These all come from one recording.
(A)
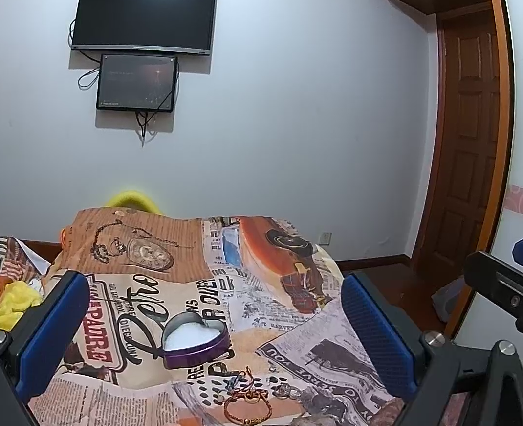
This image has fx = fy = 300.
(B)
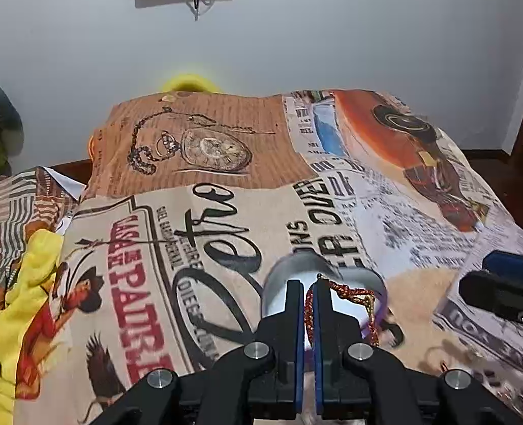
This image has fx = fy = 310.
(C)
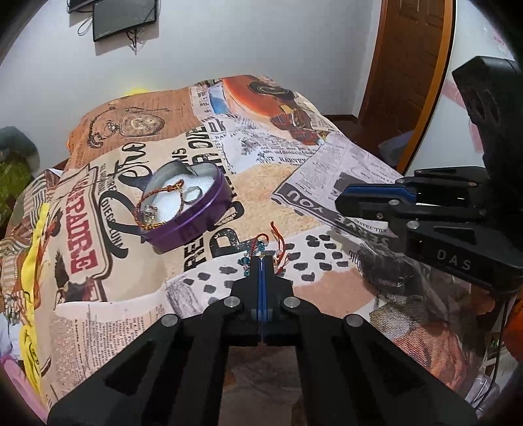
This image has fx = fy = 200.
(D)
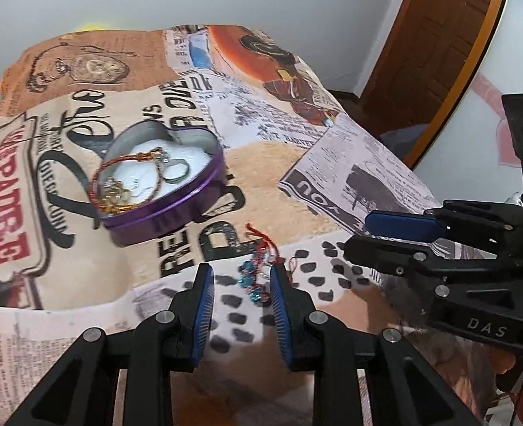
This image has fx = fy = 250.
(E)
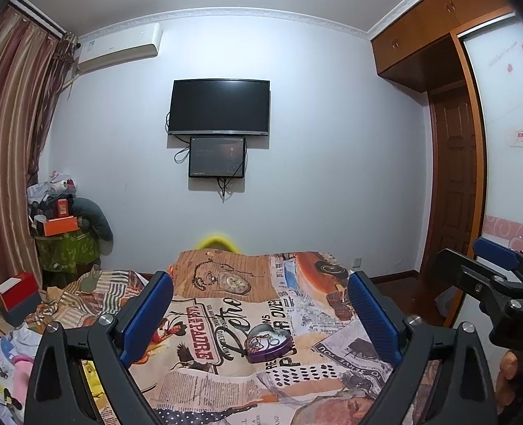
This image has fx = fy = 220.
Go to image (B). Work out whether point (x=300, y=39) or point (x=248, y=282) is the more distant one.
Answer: point (x=300, y=39)
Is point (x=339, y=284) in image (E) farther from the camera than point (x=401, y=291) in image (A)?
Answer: no
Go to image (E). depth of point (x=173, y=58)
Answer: about 137.9 cm
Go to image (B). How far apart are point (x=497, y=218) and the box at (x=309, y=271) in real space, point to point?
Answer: about 31.6 cm
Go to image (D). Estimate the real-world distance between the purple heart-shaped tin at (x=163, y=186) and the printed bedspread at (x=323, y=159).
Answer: about 18.1 cm
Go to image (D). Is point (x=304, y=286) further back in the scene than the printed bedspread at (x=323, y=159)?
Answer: no
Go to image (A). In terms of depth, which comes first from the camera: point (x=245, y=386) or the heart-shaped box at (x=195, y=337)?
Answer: point (x=245, y=386)
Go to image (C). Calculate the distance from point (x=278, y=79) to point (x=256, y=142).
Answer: about 139.9 cm
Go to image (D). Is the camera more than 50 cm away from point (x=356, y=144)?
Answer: no
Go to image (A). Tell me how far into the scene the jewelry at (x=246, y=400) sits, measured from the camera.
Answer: about 32.0 cm
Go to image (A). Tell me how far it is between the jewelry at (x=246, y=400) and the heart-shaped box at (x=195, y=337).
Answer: about 13.9 cm
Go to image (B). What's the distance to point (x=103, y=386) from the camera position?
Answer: about 19.6 cm
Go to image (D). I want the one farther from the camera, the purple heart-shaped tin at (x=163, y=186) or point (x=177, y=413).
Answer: the purple heart-shaped tin at (x=163, y=186)
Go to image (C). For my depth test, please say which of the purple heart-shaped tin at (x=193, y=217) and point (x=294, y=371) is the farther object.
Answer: the purple heart-shaped tin at (x=193, y=217)
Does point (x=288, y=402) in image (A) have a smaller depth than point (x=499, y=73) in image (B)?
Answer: yes
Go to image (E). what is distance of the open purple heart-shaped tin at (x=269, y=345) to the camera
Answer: about 41.1 cm
